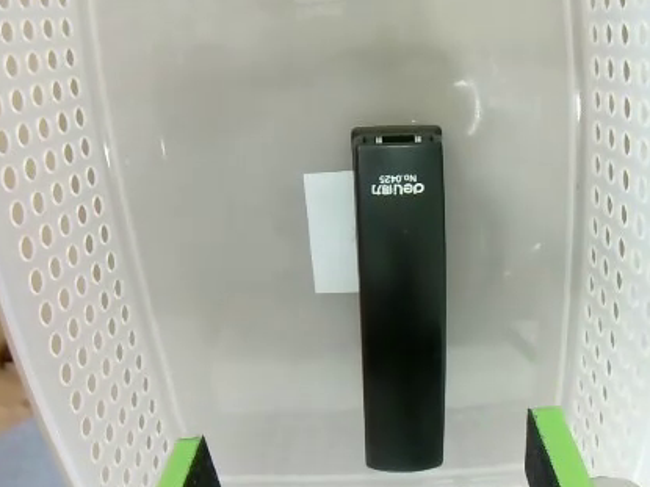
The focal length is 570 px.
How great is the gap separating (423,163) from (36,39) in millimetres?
139

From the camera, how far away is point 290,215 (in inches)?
8.73

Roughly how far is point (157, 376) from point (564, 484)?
0.193m

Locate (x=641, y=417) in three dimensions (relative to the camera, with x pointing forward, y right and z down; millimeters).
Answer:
(168, 109, 58)

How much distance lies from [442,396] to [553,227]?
82 millimetres

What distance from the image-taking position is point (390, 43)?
19.6cm

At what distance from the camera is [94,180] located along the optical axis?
8.22 inches

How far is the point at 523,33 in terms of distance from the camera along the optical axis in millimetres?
190

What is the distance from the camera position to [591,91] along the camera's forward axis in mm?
189

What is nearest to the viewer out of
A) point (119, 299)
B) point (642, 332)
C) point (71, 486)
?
point (642, 332)

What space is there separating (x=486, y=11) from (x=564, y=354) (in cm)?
14.7

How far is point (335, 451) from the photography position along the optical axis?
259mm

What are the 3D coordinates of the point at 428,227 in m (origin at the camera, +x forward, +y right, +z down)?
(0.177, 0.032, -0.005)

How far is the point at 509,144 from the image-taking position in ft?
0.671

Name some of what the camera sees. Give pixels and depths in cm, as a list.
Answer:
- small white label (331, 230): 22.2 cm
- stapler (400, 298): 18.1 cm

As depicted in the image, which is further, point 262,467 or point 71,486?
point 262,467

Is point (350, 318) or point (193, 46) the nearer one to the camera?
point (193, 46)

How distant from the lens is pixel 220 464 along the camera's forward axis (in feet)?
0.880
